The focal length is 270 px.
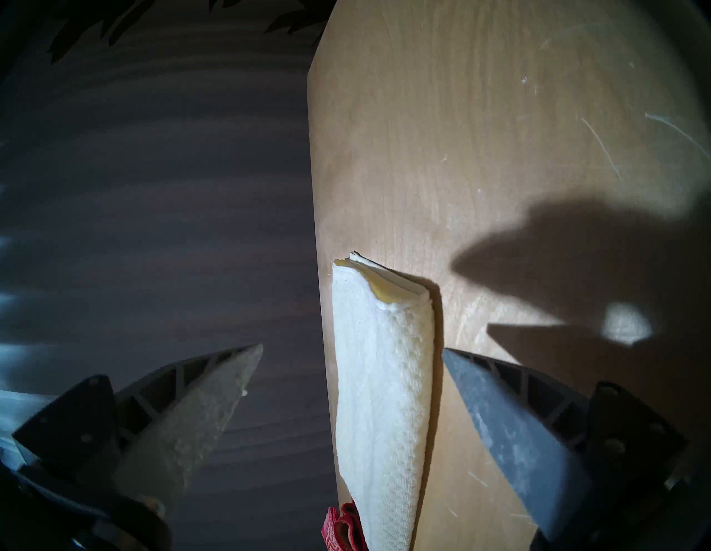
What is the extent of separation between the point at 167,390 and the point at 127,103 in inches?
45.20

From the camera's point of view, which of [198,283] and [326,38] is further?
[198,283]

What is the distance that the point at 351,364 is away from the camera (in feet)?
0.983

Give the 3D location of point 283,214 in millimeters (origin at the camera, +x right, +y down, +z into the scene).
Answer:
(-245, -213, 969)

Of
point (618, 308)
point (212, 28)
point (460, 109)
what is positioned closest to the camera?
point (618, 308)

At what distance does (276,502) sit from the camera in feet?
3.814

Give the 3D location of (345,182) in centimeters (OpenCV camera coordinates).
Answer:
(-0.7, -10.5, 30.7)

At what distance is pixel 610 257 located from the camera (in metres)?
0.071

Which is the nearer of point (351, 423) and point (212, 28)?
point (351, 423)

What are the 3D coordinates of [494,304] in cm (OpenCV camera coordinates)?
(6.6, 1.4, 12.1)

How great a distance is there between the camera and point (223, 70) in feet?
2.681

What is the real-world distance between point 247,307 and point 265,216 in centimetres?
33.9

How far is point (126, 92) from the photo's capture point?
72.9 centimetres

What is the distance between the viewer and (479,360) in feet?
0.294

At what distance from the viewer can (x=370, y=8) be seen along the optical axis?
0.196 m

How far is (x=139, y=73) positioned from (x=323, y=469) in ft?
5.899

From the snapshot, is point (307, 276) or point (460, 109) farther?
point (307, 276)

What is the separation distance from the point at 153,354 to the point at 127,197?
22.20 inches

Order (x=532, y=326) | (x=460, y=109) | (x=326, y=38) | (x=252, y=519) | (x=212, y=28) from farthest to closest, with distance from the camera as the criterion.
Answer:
(x=252, y=519), (x=212, y=28), (x=326, y=38), (x=460, y=109), (x=532, y=326)

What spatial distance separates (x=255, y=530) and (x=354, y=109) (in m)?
1.824

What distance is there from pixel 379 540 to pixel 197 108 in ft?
3.781

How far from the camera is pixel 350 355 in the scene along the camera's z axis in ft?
0.985

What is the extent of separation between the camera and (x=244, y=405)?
1043 mm
